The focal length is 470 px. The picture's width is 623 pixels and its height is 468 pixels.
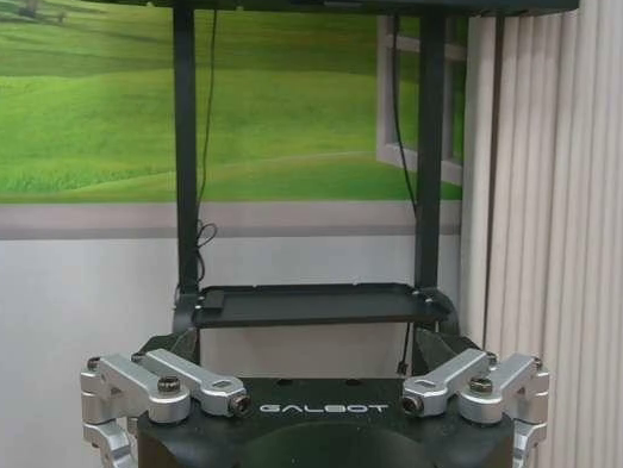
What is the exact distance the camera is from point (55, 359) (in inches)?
42.52

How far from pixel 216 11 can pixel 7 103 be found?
508 mm

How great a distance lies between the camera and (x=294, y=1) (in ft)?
2.704

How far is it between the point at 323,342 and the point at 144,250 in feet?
1.581

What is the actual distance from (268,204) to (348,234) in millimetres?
202

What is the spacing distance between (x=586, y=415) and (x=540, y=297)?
0.979ft

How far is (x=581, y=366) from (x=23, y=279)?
1.290m

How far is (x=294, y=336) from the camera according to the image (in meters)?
1.137

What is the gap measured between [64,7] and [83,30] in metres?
0.060

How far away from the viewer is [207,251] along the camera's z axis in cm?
108.7

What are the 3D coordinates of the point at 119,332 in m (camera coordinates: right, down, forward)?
(-0.458, 0.237, 1.090)

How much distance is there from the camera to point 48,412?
3.585 feet

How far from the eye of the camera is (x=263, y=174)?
3.541ft

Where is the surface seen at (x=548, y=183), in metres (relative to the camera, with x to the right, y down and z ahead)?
(0.505, -0.107, 1.018)

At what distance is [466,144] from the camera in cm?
106.2

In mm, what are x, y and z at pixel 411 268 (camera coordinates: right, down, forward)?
(243, 84, 1150)

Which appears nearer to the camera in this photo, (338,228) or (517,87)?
(517,87)

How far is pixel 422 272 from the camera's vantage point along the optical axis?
1.043 meters

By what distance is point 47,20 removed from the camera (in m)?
0.984

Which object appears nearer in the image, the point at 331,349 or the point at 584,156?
the point at 584,156
